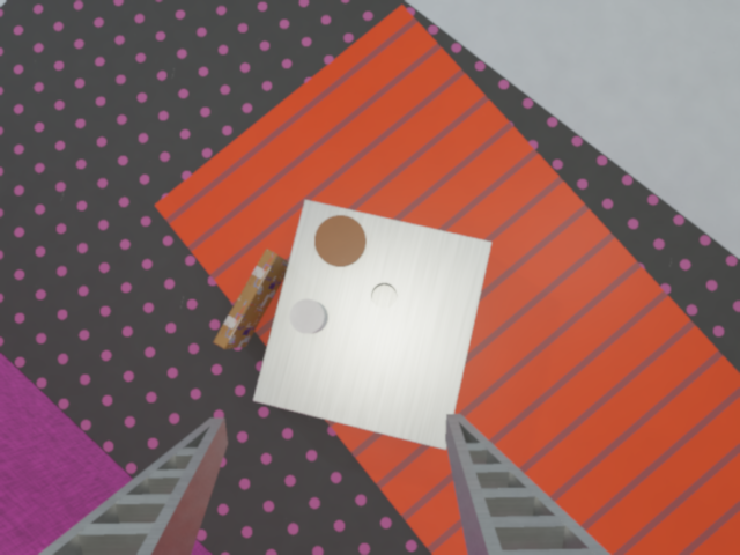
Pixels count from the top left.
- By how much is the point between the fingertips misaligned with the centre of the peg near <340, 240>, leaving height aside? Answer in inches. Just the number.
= 4.7
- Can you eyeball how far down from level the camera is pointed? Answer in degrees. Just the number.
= 84
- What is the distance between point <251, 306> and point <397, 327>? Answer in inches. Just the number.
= 5.5
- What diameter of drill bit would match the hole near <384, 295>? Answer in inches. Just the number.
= 1.0
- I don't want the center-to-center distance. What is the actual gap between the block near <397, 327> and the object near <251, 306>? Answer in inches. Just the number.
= 0.2
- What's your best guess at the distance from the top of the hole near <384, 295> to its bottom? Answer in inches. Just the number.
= 1.1
